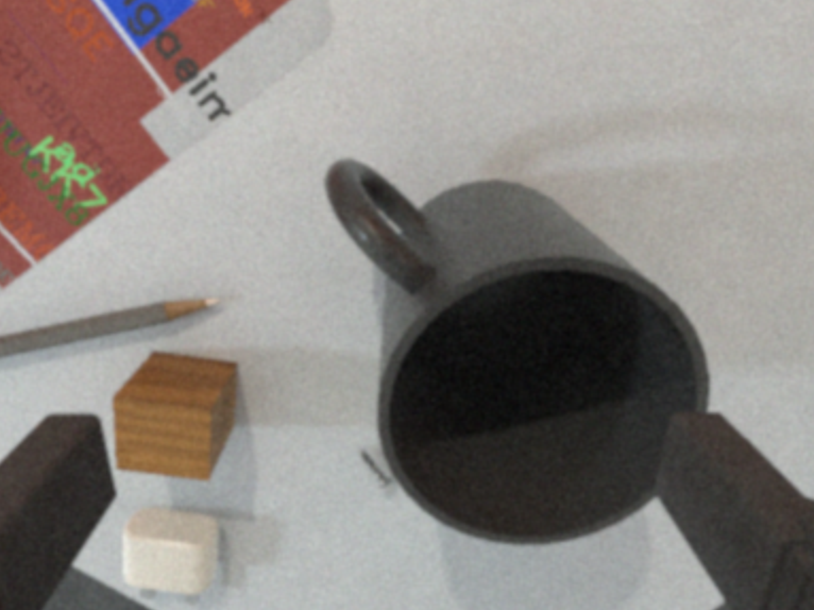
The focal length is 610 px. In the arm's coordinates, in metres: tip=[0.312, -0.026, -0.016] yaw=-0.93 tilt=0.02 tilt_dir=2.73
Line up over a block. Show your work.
Block: at (175, 415)
Going straight down, the gripper lands at: (391, 354)
Error right in the image ≈ -0.082 m
Error up in the image ≈ -0.057 m
Image right, in the arm's axes = (cos(yaw), sin(yaw)) = (cos(-0.93), sin(-0.93)) = (0.598, -0.802)
Image up, in the arm's axes = (-sin(yaw), cos(yaw)) = (0.802, 0.598)
Move = error right · image right + error up · image up = -0.082 · (0.598, -0.802) + (-0.057) · (0.802, 0.598) = (-0.095, 0.032) m
New position = tip + move = (0.312, -0.026) + (-0.095, 0.032) = (0.217, 0.006) m
Length of the move = √((-0.095)² + 0.032²) = 0.100 m
Lined up before the move (within 0.02 m)? 0.100 ≥ 0.02, so no
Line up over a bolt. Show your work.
Bolt: at (377, 472)
Going straight down, the gripper lands at: (391, 354)
Error right in the image ≈ -0.008 m
Error up in the image ≈ -0.109 m
Image right, in the arm's axes = (cos(yaw), sin(yaw)) = (cos(-0.93), sin(-0.93)) = (0.598, -0.802)
Image up, in the arm's axes = (-sin(yaw), cos(yaw)) = (0.802, 0.598)
Move = error right · image right + error up · image up = -0.008 · (0.598, -0.802) + (-0.109) · (0.802, 0.598) = (-0.092, -0.059) m
New position = tip + move = (0.312, -0.026) + (-0.092, -0.059) = (0.220, -0.085) m
Length of the move = √((-0.092)² + (-0.059)²) = 0.109 m
Lined up before the move (within 0.02 m)? 0.109 ≥ 0.02, so no
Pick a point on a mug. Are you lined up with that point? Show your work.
Mug: at (517, 360)
Going straight down, the gripper lands at: (391, 354)
Error right in the image ≈ 0.054 m
Error up in the image ≈ -0.050 m
Image right, in the arm's axes = (cos(yaw), sin(yaw)) = (cos(-0.93), sin(-0.93)) = (0.598, -0.802)
Image up, in the arm's axes = (-sin(yaw), cos(yaw)) = (0.802, 0.598)
Move = error right · image right + error up · image up = 0.054 · (0.598, -0.802) + (-0.050) · (0.802, 0.598) = (-0.008, -0.073) m
New position = tip + move = (0.312, -0.026) + (-0.008, -0.073) = (0.304, -0.099) m
Length of the move = √((-0.008)² + (-0.073)²) = 0.073 m
Lined up (within 0.02 m)? 0.073 ≥ 0.02, so no
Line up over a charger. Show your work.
Charger: at (171, 551)
Going straight down, the gripper lands at: (391, 354)
Error right in the image ≈ -0.102 m
Error up in the image ≈ -0.141 m
Image right, in the arm's axes = (cos(yaw), sin(yaw)) = (cos(-0.93), sin(-0.93)) = (0.598, -0.802)
Image up, in the arm's axes = (-sin(yaw), cos(yaw)) = (0.802, 0.598)
Move = error right · image right + error up · image up = -0.102 · (0.598, -0.802) + (-0.141) · (0.802, 0.598) = (-0.174, -0.003) m
New position = tip + move = (0.312, -0.026) + (-0.174, -0.003) = (0.138, -0.029) m
Length of the move = √((-0.174)² + (-0.003)²) = 0.174 m
Lined up before the move (within 0.02 m)? 0.174 ≥ 0.02, so no
